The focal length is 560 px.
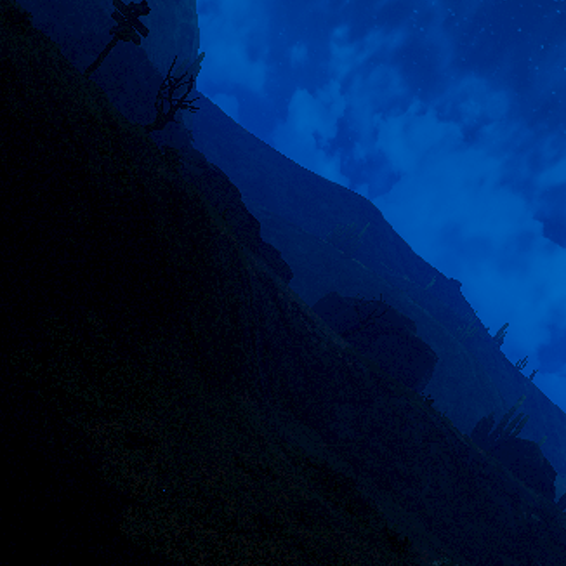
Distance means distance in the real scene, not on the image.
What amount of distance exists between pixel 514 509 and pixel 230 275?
852 inches

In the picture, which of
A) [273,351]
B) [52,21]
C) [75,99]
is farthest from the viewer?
[52,21]

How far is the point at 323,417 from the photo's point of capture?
86.6 feet

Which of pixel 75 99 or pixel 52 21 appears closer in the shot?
pixel 75 99

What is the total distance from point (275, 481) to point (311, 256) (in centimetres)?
5846

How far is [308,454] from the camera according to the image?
1981cm

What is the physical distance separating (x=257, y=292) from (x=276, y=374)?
14.1 ft

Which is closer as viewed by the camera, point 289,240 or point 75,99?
point 75,99

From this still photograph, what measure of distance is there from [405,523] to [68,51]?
33.2 meters

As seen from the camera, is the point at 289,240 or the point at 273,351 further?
the point at 289,240

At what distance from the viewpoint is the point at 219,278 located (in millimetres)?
17487

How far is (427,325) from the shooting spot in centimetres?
6485

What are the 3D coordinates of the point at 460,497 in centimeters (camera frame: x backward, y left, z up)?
(-2746, -930, -1121)

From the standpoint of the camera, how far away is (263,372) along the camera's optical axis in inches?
953

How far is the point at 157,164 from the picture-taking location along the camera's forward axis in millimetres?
16942

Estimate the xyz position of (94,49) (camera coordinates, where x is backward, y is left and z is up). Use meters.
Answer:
(-37.48, 11.70, 14.30)

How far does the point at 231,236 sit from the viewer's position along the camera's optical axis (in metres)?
21.5

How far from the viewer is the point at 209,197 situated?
32071 millimetres

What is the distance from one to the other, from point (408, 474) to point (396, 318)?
1919 centimetres

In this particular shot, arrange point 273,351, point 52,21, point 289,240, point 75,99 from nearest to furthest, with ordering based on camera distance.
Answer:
point 75,99 < point 273,351 < point 52,21 < point 289,240

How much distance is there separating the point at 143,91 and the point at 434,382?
4026 centimetres

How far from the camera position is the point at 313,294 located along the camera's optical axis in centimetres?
6397

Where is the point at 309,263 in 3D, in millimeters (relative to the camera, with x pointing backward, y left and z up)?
(-68390, -3339, 2127)
